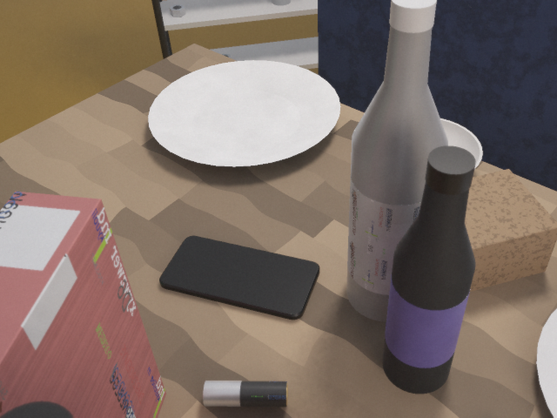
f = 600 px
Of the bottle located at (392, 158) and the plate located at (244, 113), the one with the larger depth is the plate.
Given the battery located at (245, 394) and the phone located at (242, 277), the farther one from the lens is the phone.
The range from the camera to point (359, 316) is 0.579 meters.
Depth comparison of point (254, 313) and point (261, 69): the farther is point (261, 69).
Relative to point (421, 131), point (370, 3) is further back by 0.717 meters.
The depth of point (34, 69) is 2.284 meters.
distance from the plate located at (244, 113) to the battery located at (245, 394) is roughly 0.446 meters
